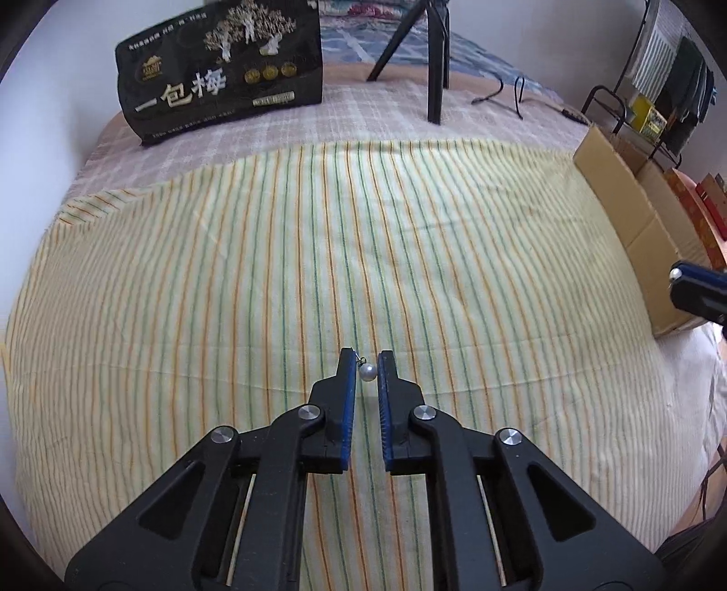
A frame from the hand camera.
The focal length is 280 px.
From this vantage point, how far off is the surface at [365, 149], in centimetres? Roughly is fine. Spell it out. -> Twenty-two centimetres.
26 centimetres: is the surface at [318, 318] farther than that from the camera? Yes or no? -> No.
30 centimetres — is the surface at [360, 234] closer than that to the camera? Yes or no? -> Yes.
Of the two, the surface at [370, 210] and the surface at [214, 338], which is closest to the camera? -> The surface at [214, 338].
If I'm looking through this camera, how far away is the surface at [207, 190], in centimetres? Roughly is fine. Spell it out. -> Eighteen centimetres.
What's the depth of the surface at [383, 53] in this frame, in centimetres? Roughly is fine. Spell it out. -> Twenty-eight centimetres.
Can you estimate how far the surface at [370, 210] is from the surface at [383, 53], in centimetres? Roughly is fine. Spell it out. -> Twenty-eight centimetres.
